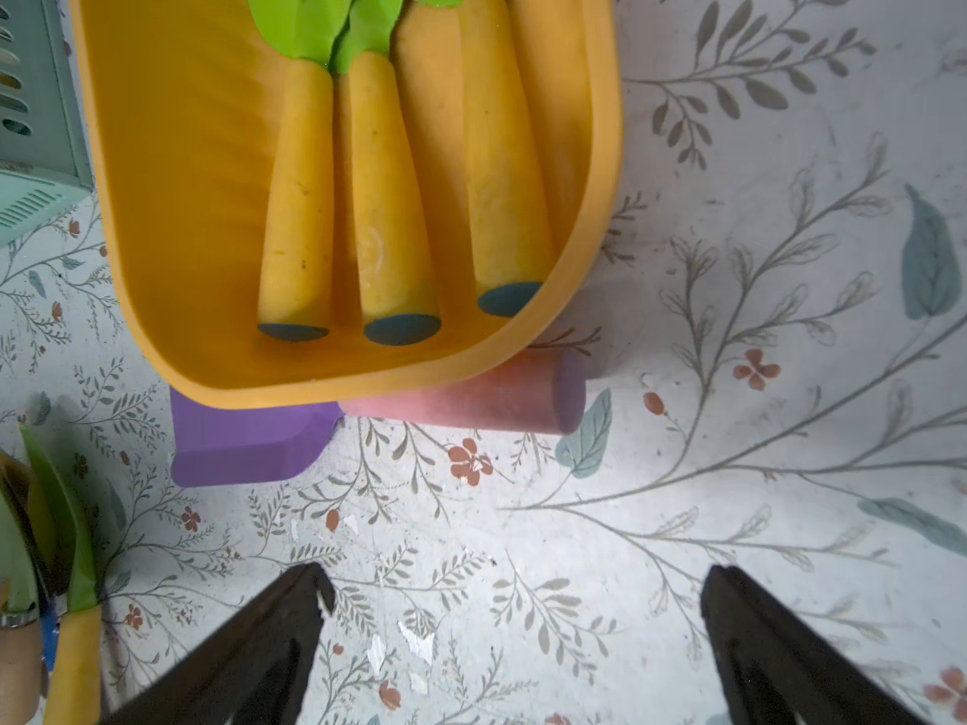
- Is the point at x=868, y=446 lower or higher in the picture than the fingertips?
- Higher
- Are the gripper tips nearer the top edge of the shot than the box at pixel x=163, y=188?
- No
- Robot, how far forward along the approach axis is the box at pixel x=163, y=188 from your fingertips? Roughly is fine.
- 0.09 m
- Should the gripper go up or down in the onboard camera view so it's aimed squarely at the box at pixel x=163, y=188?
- Up
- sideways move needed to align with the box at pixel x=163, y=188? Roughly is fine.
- 0.13 m to the left
